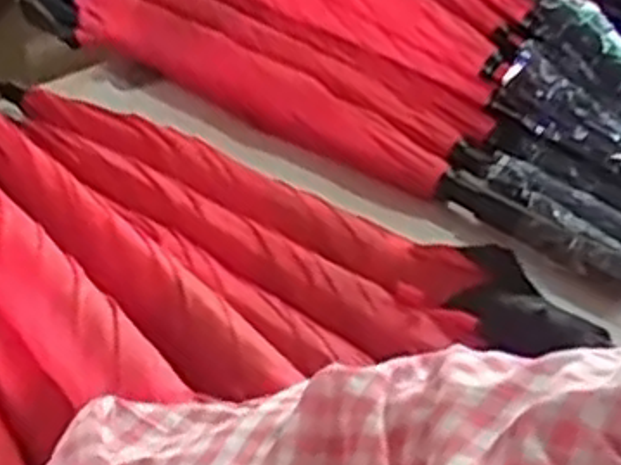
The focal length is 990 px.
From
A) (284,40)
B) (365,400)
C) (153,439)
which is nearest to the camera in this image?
(365,400)

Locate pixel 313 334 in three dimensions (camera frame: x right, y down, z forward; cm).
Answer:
(0.2, 6.7, 64.5)

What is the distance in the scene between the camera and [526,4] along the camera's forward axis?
36.08 inches

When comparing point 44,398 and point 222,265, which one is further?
point 222,265

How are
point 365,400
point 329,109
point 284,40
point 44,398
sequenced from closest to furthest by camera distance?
1. point 365,400
2. point 44,398
3. point 329,109
4. point 284,40

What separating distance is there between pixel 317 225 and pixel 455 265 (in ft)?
0.369

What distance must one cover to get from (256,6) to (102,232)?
421mm

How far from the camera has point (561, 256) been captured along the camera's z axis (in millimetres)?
757

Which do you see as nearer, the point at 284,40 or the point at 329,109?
the point at 329,109

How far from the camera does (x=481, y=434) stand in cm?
32.8

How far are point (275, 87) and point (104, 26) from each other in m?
0.237

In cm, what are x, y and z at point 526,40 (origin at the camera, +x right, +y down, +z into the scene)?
(19.8, -17.6, 92.0)

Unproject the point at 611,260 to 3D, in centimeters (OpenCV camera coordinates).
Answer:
(22.1, 2.0, 73.8)

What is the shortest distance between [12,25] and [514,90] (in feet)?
3.870

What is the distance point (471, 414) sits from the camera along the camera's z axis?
335 mm

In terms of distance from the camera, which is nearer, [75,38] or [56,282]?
[56,282]

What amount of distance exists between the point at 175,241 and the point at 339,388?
35.0 cm

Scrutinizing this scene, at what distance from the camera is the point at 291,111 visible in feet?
2.923

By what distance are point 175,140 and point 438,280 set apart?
262 mm

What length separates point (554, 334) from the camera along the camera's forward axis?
0.652 metres

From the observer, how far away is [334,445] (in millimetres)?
385

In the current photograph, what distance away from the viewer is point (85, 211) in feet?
2.276

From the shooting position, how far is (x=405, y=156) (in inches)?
32.98
